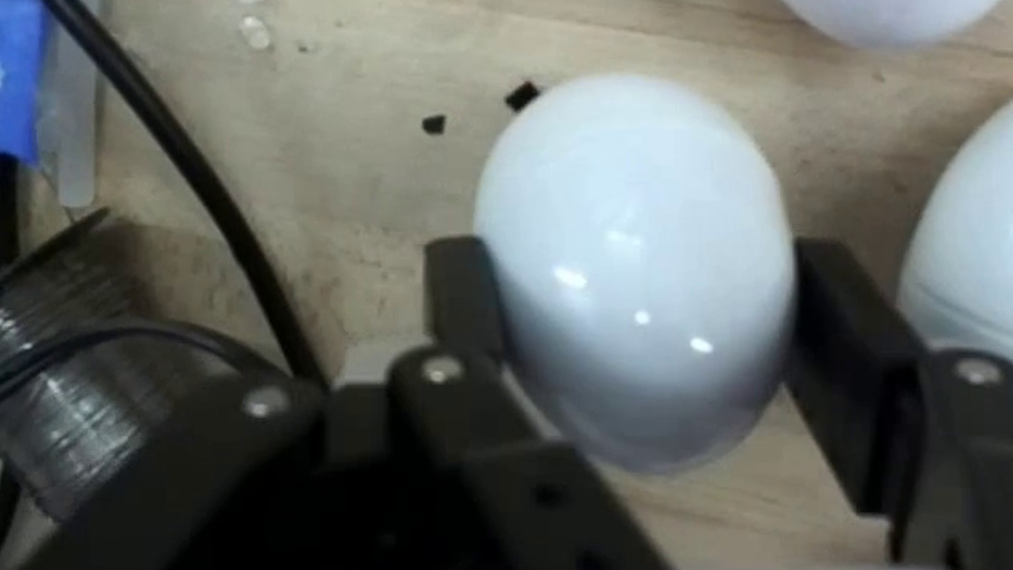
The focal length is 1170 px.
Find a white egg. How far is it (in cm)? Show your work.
Position in the image: (631, 203)
Edges: (590, 78), (697, 463)
Span in the image = √((697 - 590)² + (463 - 78)²) = 400 px
True span ≈ 5.3 cm
Depth = focal length × true span / span in the image = 1170 × 5.3 / 400 = 15.5 cm
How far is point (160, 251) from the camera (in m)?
0.25
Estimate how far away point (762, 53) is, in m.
0.20
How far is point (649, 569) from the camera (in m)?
0.09
